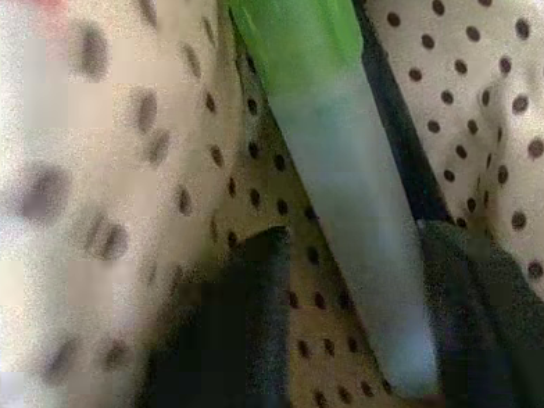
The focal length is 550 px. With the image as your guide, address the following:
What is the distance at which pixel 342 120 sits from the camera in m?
0.114

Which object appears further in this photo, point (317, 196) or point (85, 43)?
point (317, 196)

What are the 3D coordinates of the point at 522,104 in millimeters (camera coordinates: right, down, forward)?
(53, -21, 112)

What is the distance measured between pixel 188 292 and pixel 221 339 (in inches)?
0.67

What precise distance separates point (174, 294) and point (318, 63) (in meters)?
0.057

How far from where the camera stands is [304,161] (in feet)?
0.393

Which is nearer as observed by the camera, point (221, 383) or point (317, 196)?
point (221, 383)

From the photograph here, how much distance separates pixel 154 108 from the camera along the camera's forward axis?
6.9 centimetres

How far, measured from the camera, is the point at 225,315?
0.068m

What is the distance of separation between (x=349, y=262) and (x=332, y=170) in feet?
0.068

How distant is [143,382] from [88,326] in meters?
0.011

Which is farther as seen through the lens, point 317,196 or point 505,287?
point 317,196

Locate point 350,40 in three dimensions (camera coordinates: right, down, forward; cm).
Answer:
(1.6, -3.4, 11.1)

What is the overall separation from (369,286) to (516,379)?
51 millimetres

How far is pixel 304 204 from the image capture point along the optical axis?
123 mm

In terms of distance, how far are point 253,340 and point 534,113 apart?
0.261 feet

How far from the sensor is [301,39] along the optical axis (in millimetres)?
108

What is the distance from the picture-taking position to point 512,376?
60 millimetres

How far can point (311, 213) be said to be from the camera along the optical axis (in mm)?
123

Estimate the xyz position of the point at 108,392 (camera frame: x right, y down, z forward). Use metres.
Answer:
(-0.019, 0.022, 0.068)

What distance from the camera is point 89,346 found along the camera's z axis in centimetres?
6.5
